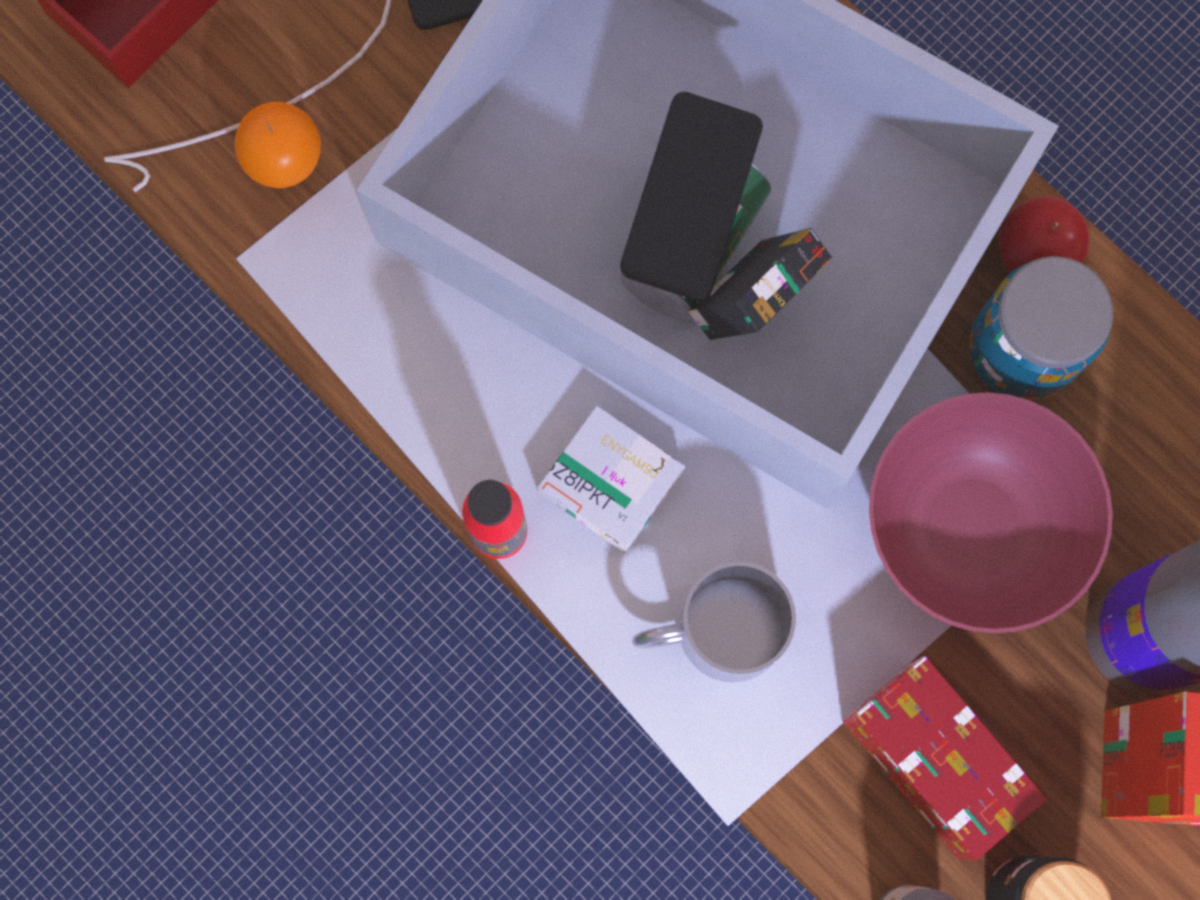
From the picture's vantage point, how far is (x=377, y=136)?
1481 mm

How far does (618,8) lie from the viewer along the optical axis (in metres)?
1.498

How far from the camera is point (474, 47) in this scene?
4.498 feet

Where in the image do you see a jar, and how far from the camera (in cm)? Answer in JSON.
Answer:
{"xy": [1041, 328], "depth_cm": 133.9}

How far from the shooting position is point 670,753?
1.388 meters

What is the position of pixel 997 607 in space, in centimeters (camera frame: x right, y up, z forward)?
(28.9, -11.4, 138.6)

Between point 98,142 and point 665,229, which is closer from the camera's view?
point 665,229

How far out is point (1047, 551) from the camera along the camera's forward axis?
4.605 feet

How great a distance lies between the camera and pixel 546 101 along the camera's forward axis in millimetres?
1483

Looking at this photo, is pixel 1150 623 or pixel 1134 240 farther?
pixel 1134 240

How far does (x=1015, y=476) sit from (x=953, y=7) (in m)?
1.106

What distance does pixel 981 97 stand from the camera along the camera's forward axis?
1360 millimetres

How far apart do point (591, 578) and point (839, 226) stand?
33.1 cm

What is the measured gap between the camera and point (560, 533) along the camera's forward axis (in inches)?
55.87

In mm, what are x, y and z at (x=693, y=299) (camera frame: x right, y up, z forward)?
(68, 109, 1383)

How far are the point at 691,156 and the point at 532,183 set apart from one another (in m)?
0.144

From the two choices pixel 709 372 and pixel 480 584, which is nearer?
pixel 709 372

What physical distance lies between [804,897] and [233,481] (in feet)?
2.675
